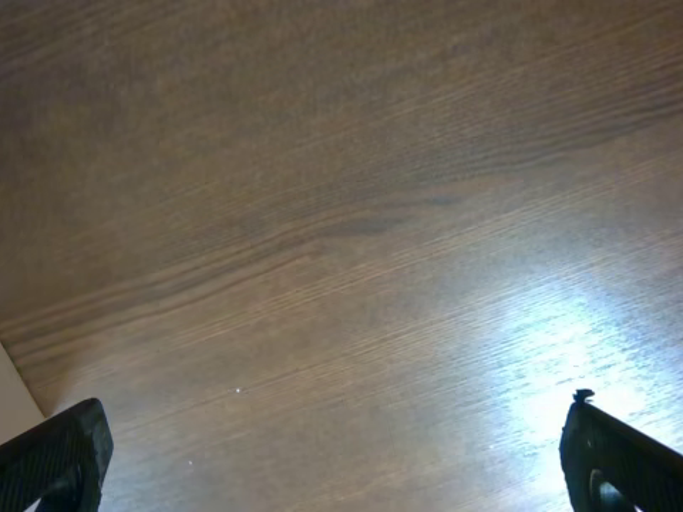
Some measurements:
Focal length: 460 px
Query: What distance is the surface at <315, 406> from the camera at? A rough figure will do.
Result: approximately 0.33 metres
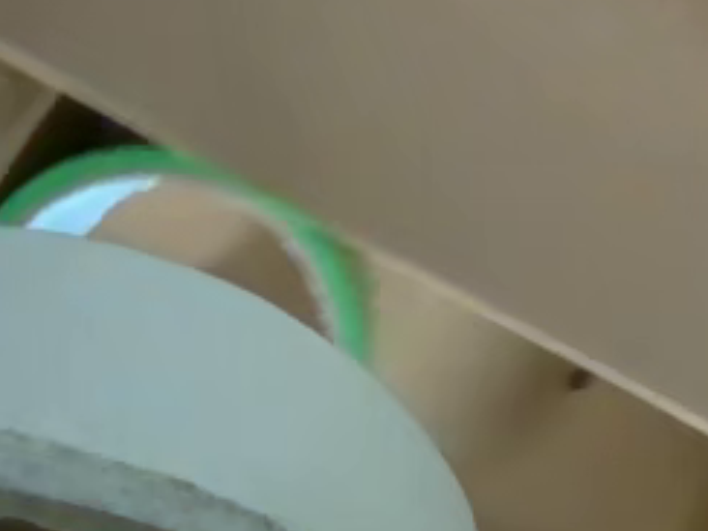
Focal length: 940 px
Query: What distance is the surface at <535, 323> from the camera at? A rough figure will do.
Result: approximately 0.15 metres
